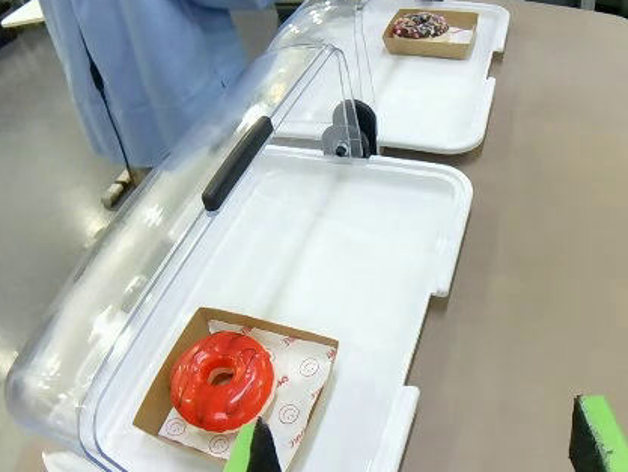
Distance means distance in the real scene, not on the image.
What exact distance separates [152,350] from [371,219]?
267 millimetres

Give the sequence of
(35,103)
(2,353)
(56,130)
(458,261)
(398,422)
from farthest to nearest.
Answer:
(35,103) → (56,130) → (2,353) → (458,261) → (398,422)

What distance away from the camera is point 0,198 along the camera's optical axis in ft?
7.524

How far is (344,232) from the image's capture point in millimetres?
581

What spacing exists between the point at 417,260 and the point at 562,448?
0.235 m

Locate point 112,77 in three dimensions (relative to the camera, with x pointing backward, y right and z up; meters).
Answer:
(-0.895, -0.359, 0.279)

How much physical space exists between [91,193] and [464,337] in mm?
2049

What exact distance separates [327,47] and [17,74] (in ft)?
11.933

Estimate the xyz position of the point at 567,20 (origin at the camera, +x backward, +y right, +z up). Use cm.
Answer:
(-89.4, 46.4, 41.3)

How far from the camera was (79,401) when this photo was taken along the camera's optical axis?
284mm

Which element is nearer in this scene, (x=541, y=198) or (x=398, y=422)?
(x=398, y=422)

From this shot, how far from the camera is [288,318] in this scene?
516 millimetres

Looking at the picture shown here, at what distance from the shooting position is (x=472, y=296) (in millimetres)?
506

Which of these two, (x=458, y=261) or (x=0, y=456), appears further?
(x=0, y=456)

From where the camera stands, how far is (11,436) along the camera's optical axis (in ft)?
4.677

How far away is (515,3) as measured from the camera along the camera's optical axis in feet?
3.164

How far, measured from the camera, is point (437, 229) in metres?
0.566

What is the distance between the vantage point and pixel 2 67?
3.531 m

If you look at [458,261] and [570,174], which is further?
[570,174]

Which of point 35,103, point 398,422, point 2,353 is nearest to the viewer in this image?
point 398,422

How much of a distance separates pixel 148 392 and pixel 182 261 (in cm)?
16.0

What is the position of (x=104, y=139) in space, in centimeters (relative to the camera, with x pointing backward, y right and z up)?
(-102.2, -41.7, 19.2)

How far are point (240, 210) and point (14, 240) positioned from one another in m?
1.855
